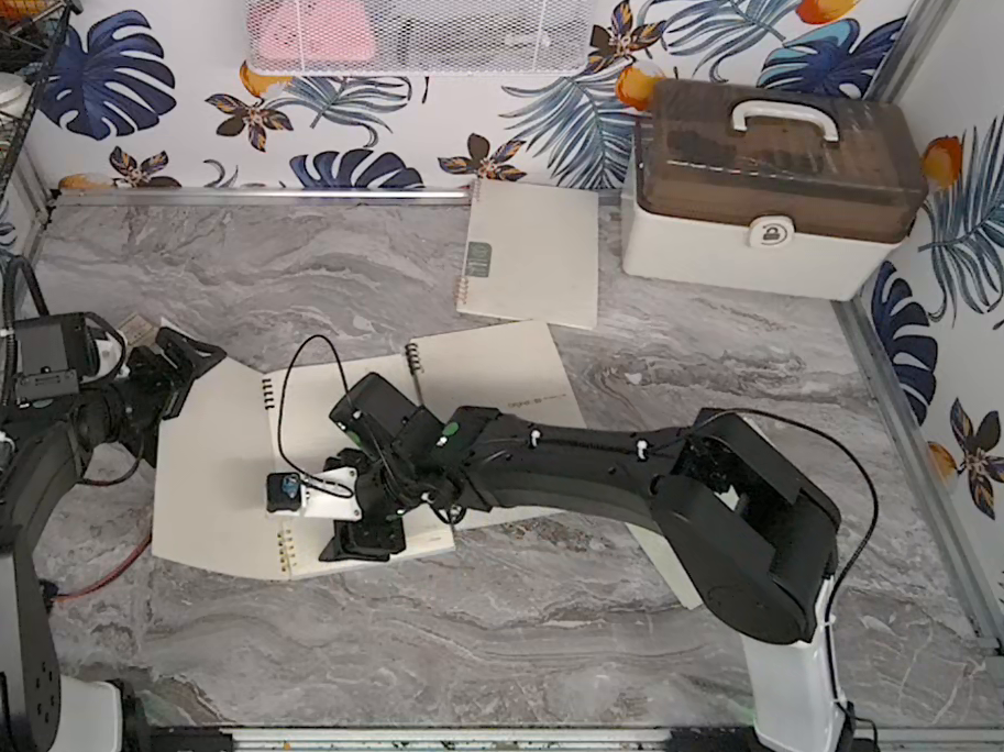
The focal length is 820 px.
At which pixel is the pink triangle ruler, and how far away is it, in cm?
(326, 21), 88.7 cm
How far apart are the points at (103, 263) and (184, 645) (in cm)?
55.1
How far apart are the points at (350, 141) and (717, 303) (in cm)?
56.5
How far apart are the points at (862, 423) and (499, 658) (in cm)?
53.7
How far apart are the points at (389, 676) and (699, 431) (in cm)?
45.6
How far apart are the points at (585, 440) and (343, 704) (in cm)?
40.8
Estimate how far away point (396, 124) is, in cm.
118.1
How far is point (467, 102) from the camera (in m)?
1.15
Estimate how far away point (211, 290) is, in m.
1.13
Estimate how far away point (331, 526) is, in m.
0.81
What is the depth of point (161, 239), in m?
1.19
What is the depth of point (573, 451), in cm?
59.5
